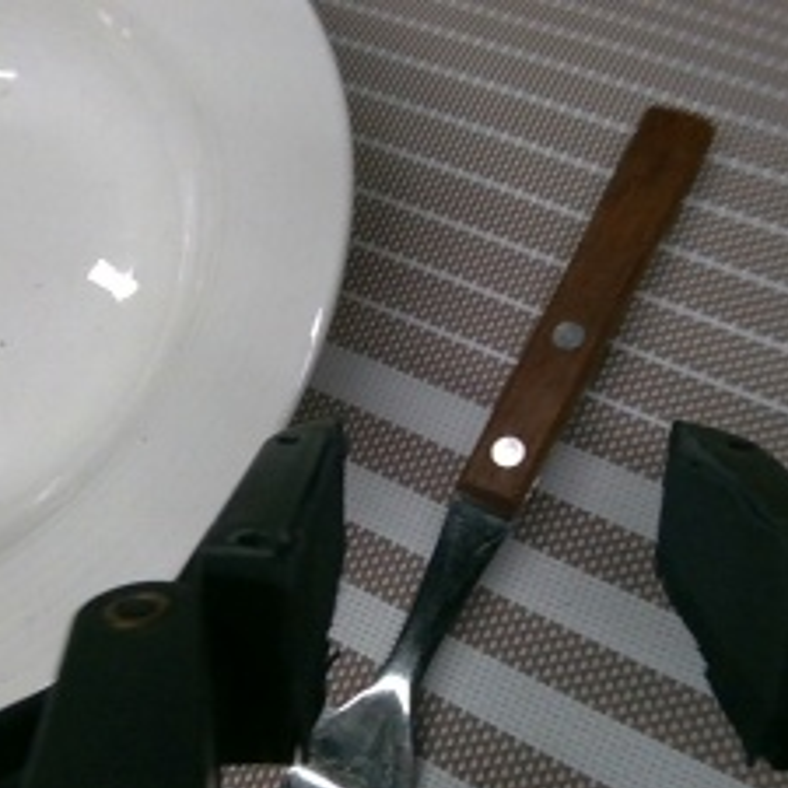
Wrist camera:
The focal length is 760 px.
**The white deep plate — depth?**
approximately 0.187 m

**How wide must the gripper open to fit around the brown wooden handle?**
approximately 0.014 m

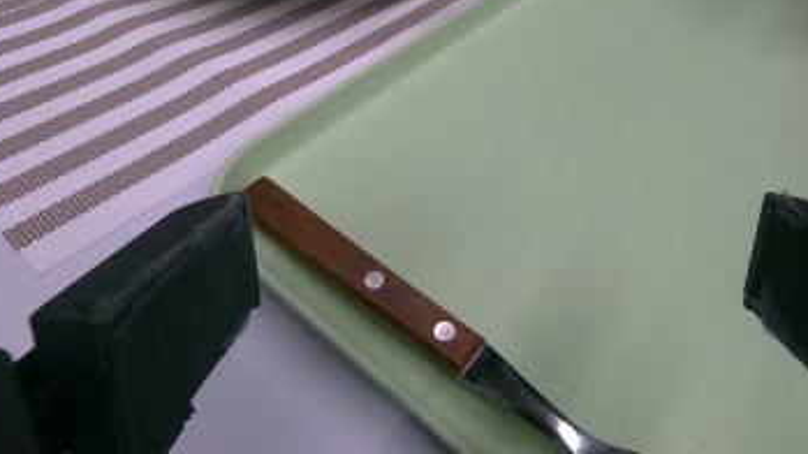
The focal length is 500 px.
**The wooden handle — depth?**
approximately 0.152 m

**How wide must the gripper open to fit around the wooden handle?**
approximately 0.013 m

